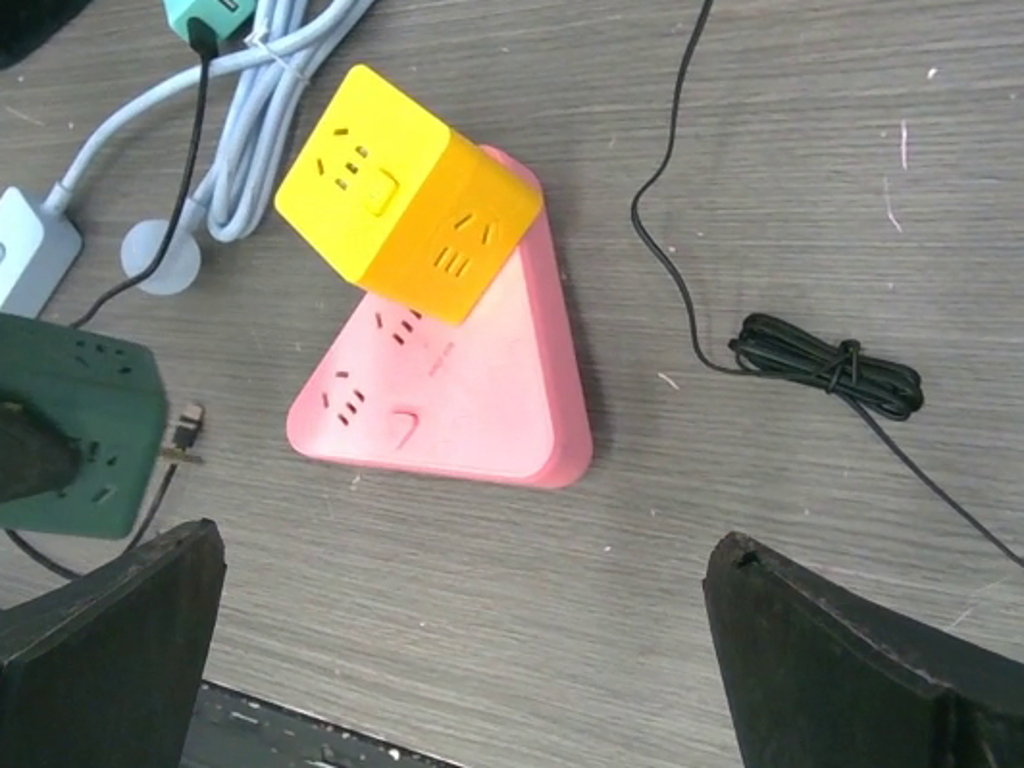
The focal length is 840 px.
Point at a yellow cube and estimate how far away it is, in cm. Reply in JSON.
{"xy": [405, 204], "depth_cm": 26.3}
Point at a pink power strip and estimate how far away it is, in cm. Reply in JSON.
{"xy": [434, 397], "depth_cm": 32.2}
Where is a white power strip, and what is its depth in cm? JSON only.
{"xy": [25, 249], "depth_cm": 44.4}
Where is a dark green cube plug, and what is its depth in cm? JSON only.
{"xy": [81, 378], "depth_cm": 25.6}
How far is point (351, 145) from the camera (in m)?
0.280
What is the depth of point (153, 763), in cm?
12.0
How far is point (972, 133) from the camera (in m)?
0.277
